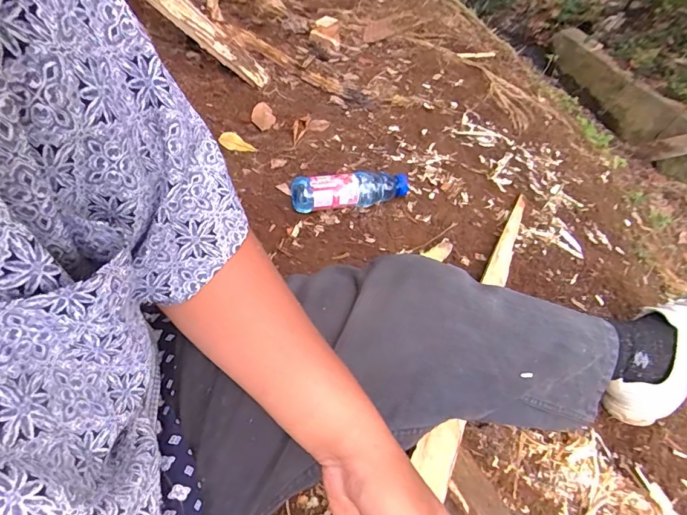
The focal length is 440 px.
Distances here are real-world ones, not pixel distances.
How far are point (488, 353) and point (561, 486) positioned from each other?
26.8cm

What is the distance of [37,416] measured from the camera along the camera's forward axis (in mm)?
213

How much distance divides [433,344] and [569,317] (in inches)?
10.93

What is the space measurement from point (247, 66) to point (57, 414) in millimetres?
1039

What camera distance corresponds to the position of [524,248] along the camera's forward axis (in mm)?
904

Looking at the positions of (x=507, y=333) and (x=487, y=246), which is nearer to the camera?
(x=507, y=333)

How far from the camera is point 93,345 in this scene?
0.237m

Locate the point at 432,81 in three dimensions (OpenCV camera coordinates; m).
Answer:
(0.263, -0.518, 1.310)

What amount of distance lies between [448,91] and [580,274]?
2.212ft

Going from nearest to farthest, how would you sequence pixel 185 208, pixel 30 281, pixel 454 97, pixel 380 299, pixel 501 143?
pixel 30 281, pixel 185 208, pixel 380 299, pixel 501 143, pixel 454 97

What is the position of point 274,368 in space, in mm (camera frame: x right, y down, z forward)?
(-48, 76, 306)

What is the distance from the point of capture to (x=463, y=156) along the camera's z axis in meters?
1.048

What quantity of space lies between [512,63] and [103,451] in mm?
1974

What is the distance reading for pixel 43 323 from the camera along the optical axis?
0.209 m

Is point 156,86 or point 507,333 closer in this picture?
point 156,86

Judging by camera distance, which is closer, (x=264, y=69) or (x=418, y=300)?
(x=418, y=300)

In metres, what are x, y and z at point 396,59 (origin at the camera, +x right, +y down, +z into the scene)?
(0.163, -0.609, 1.366)

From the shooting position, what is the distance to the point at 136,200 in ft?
0.872

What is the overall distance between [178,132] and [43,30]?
0.089m

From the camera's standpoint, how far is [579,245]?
0.992 m

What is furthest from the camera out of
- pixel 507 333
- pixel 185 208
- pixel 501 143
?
pixel 501 143

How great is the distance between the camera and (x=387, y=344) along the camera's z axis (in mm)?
437

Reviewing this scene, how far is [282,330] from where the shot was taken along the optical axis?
31.0 cm
